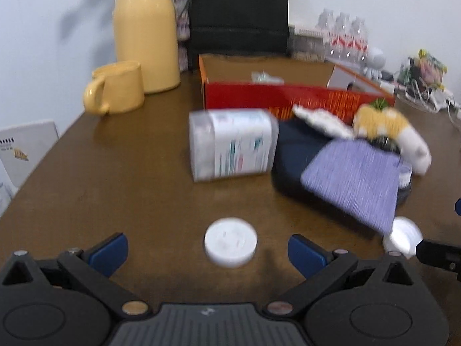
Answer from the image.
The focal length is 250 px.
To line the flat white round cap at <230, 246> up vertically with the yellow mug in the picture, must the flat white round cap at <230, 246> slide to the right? No
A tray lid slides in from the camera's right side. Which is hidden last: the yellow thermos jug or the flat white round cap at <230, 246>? The yellow thermos jug
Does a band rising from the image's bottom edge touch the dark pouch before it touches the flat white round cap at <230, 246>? No
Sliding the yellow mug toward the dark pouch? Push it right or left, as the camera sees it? Right
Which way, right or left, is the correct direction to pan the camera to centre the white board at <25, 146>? Left
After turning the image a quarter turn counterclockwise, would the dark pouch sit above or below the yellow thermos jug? Above
